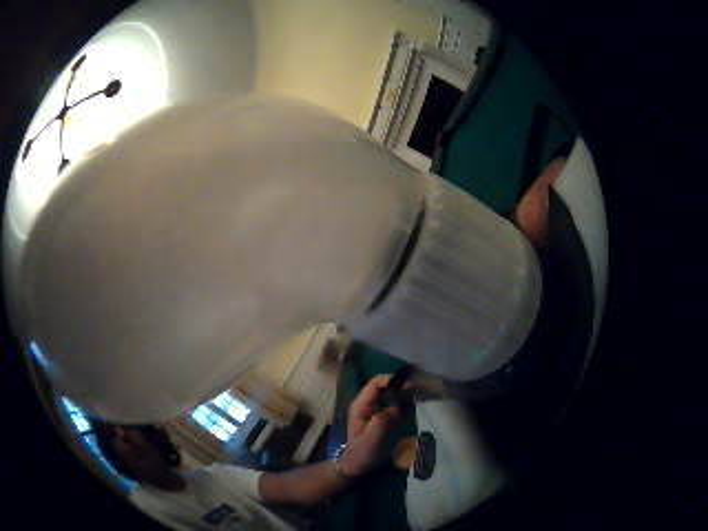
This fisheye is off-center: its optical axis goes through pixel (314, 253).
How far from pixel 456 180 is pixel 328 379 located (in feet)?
8.888

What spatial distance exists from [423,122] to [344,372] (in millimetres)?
2915

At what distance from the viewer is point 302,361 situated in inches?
89.12

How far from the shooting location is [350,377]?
491mm

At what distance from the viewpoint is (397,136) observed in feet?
6.755

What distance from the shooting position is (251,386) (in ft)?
5.709

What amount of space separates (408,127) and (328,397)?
4070 mm

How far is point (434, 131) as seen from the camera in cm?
172.9

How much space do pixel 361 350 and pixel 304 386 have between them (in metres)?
2.105

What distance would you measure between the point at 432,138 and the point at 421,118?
32.5cm

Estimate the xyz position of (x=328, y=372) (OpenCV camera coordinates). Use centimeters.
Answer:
(21.4, 175.5, 220.1)

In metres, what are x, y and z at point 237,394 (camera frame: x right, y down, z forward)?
(-0.954, 1.774, 1.635)

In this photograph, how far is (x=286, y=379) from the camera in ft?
6.901

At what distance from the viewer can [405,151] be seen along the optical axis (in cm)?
214.9

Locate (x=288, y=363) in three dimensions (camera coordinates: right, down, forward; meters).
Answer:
(-0.370, 1.619, 2.230)

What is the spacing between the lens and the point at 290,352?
2.319 metres

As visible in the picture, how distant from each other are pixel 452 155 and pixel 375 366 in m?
0.905

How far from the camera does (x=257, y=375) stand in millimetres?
2091
